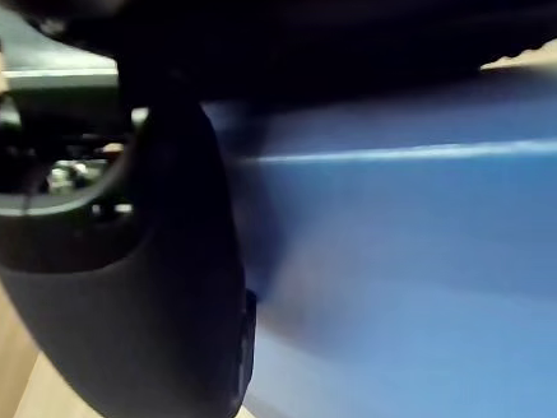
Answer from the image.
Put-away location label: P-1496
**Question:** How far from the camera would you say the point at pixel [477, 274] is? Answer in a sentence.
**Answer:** The photo places the point at pixel [477, 274] at a depth of 6.4 cm.

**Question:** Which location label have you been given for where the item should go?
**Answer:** P-1496

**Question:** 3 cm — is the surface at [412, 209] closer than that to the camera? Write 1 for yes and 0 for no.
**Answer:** 0

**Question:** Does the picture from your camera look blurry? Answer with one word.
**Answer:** Yes

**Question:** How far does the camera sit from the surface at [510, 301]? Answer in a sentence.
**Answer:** The surface at [510, 301] has a depth from the camera of 6.4 cm.

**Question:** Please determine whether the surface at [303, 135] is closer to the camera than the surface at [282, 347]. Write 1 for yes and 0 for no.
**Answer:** 1

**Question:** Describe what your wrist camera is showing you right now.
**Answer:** Dark gripper parts cover the left side and the top of the view, with some shiny metal showing near the left edge. Behind them is a large, blurred blue surface with a pale streak running across it. Small areas of light tan show at the lower left and the upper right.

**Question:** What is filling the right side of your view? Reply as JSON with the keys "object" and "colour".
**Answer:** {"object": "large smooth surface, blurred", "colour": "blue"}

